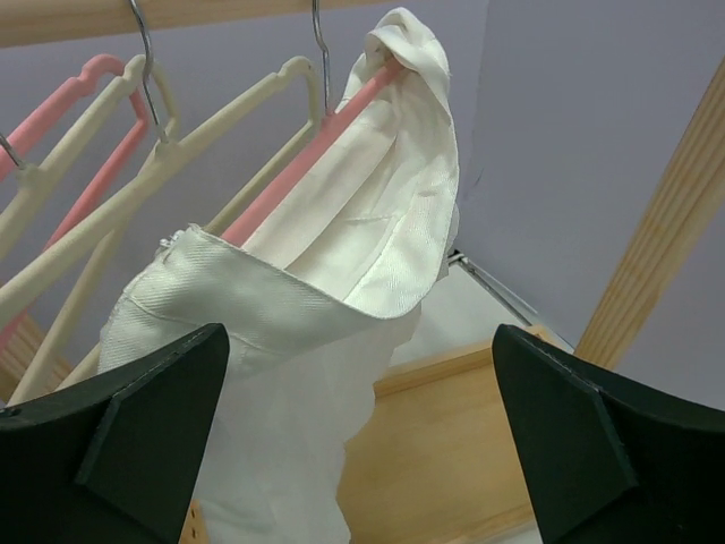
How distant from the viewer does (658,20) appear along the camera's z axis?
1.434 ft

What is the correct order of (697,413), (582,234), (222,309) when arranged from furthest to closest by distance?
1. (582,234)
2. (222,309)
3. (697,413)

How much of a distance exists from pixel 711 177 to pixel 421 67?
0.271m

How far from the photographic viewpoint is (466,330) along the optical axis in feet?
2.464

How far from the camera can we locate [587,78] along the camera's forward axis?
52.5cm

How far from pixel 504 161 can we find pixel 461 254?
24.2 centimetres

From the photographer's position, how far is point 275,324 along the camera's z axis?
6.32 inches

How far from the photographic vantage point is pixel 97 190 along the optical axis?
29.1 cm

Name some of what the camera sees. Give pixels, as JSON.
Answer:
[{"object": "pink hanger", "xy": [297, 164]}]

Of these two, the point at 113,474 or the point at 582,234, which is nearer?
the point at 113,474

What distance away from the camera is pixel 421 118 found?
0.241 meters

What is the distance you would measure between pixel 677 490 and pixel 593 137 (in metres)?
0.581

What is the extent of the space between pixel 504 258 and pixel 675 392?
32.3 centimetres

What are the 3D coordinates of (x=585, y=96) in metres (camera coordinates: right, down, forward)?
(0.273, -0.211, 0.537)

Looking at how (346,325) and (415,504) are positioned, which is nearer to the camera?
(346,325)

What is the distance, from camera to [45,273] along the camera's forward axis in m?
0.181

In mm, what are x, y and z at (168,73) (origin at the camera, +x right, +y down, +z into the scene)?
(-196, -202, 452)

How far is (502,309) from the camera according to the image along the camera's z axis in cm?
78.3
